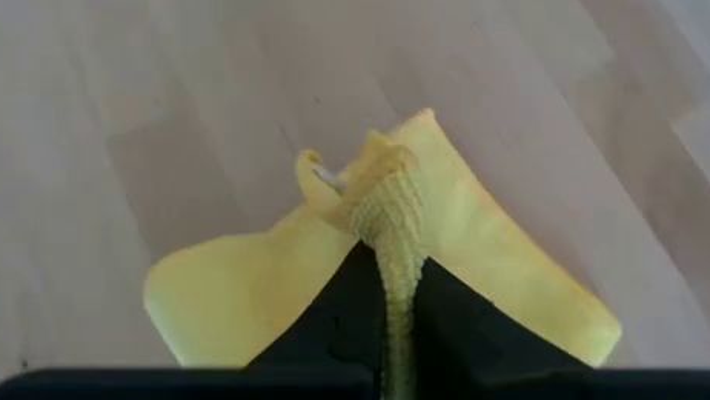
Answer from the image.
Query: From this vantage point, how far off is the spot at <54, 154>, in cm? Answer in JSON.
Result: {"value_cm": 24.5}
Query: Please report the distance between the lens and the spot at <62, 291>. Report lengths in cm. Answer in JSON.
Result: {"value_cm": 23.0}
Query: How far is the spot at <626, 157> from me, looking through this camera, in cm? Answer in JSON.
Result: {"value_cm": 28.2}
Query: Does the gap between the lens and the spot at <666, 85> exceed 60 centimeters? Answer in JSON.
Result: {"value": false}
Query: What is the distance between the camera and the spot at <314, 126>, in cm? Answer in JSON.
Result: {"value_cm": 26.4}
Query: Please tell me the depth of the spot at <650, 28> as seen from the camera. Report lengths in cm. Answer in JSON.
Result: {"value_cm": 30.6}
